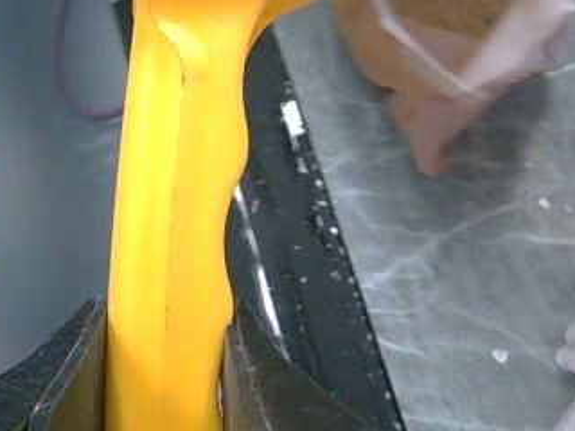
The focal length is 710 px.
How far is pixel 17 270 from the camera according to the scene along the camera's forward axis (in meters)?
0.580

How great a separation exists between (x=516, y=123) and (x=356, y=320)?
6.99 inches

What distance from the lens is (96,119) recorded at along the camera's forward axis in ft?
1.951

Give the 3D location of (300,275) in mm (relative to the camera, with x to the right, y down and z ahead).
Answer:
(9, 44, 525)

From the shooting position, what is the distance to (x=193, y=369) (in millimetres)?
121

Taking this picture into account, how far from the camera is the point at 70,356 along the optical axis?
10.3 cm

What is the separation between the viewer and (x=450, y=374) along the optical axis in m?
0.489

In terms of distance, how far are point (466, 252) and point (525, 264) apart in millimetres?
38

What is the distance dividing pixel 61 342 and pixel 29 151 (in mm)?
536

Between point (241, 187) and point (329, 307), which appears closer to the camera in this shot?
point (329, 307)

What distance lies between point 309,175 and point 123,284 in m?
0.426

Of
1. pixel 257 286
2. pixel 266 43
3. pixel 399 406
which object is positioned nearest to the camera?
pixel 399 406

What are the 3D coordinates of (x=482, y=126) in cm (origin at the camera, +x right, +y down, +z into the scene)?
(13.6, -6.3, 52.3)

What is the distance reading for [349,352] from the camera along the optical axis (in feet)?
1.657

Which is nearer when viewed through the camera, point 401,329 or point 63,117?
point 401,329

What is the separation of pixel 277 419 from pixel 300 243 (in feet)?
1.469

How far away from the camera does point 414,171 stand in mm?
526

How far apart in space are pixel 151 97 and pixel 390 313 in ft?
1.329

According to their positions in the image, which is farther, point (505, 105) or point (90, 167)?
point (90, 167)

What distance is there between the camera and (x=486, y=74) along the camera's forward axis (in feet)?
1.185

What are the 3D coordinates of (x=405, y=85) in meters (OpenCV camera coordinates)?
(0.077, -0.087, 0.486)

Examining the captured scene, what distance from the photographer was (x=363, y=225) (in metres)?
0.525

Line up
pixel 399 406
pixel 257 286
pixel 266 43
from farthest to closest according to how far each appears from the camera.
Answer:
1. pixel 266 43
2. pixel 257 286
3. pixel 399 406
